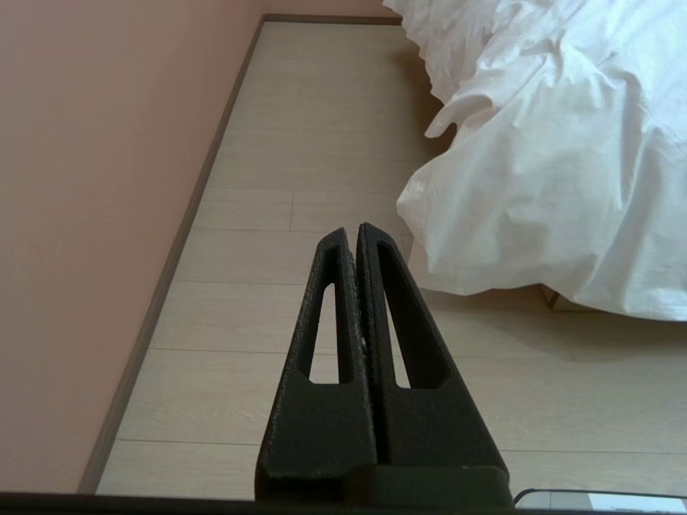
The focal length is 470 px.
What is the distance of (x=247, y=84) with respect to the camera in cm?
200.4

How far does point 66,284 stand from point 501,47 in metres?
0.75

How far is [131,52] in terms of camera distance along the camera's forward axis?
825 mm

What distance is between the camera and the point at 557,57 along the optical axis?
69.2 cm

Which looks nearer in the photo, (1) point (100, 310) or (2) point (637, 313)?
(1) point (100, 310)

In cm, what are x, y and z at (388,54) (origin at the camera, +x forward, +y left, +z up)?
(235.6, -22.2, 100.9)

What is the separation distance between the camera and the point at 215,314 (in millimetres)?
1003

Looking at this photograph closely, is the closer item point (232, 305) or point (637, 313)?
point (637, 313)

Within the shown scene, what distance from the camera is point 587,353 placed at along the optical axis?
0.98 m

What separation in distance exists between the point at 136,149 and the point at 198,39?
0.58 m

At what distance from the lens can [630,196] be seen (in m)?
0.73

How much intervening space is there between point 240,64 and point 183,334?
4.554 feet

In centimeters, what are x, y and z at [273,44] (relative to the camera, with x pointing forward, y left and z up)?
(242.2, 36.9, 110.7)

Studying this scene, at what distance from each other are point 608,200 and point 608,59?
7.94 inches

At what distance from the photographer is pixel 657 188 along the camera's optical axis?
71.6cm

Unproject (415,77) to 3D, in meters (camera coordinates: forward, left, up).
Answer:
(2.124, -0.317, 0.804)

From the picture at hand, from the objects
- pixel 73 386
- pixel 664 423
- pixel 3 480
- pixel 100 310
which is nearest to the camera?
pixel 3 480

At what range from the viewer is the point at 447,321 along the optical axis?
40.34 inches

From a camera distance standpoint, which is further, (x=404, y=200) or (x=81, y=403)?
(x=404, y=200)

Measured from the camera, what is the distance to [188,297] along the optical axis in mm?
1035

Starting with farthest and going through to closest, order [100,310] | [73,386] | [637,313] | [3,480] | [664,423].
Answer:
[664,423] → [637,313] → [100,310] → [73,386] → [3,480]

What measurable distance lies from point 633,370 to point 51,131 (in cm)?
109.7

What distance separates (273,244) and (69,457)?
673 mm
